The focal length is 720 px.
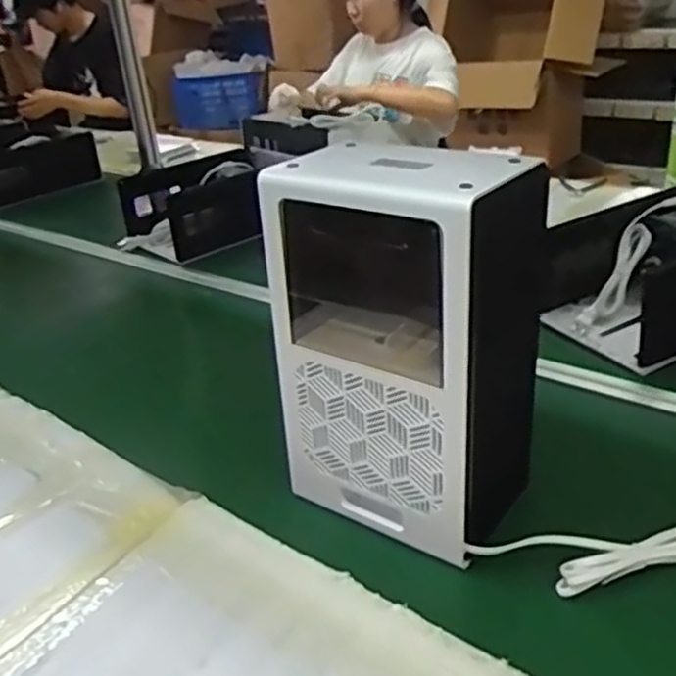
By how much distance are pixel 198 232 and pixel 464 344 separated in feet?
3.23

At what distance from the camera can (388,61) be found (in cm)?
206.5

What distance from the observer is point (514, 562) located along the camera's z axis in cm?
64.4

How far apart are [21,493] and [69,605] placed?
19.2cm

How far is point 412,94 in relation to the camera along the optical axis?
1849mm

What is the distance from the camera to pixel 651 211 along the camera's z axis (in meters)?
1.07

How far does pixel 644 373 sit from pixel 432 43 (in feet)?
4.62

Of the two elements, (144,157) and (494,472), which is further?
(144,157)

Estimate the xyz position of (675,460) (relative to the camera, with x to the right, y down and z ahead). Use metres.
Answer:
(0.338, 0.123, 0.718)

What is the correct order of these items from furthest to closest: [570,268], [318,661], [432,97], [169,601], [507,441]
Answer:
1. [432,97]
2. [570,268]
3. [507,441]
4. [169,601]
5. [318,661]

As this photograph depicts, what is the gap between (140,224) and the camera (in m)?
1.54

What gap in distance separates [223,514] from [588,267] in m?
0.66

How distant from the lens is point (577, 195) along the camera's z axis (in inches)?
61.33

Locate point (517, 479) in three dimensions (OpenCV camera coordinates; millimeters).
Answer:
(185, 146, 737)

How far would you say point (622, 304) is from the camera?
1044 millimetres

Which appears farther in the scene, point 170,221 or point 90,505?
point 170,221

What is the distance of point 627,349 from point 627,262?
15.2cm

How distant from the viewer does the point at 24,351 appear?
137.6 cm

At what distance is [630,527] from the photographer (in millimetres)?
646

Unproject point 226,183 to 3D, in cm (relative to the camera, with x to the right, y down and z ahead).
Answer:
(-22.0, -30.5, 141.5)

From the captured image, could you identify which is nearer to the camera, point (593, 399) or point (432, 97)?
point (593, 399)

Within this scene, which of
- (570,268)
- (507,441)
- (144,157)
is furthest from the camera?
(144,157)

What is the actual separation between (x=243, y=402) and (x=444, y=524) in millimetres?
1015
